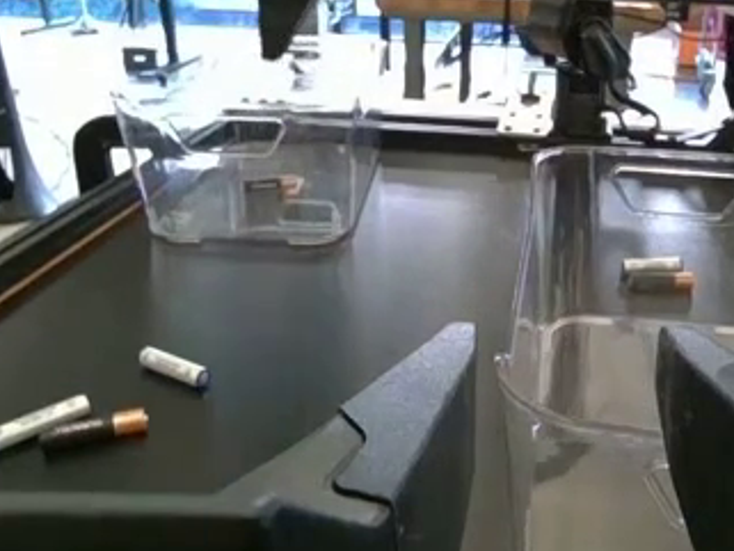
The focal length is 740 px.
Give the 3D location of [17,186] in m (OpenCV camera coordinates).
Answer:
(-0.983, -0.262, 2.319)

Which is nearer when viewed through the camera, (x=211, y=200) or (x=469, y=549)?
(x=469, y=549)

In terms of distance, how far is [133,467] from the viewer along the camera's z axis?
1.140 feet

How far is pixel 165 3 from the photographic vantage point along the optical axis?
3.515 metres

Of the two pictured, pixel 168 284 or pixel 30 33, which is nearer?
pixel 168 284

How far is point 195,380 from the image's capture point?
391 millimetres

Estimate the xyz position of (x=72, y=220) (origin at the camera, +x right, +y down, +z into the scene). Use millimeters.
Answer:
(-207, -41, 574)

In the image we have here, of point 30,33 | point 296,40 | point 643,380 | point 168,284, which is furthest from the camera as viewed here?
point 30,33

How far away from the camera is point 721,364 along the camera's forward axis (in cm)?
8.4

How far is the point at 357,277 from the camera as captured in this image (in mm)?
484

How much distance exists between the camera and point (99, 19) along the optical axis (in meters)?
3.760

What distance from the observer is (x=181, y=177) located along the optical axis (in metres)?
0.557

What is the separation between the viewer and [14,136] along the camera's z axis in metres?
2.263

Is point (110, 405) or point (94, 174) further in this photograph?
point (94, 174)

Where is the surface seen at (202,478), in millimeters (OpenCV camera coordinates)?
(-67, 85, 335)

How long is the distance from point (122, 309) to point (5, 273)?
4.03 inches

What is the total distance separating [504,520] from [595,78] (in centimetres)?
49.6

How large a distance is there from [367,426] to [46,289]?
471 millimetres

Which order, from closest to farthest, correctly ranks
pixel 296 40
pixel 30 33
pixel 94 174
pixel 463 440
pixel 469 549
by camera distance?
pixel 463 440 < pixel 469 549 < pixel 296 40 < pixel 94 174 < pixel 30 33

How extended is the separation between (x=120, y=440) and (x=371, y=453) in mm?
324

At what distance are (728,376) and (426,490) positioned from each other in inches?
1.49

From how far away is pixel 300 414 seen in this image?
0.368 meters

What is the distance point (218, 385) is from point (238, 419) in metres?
0.032
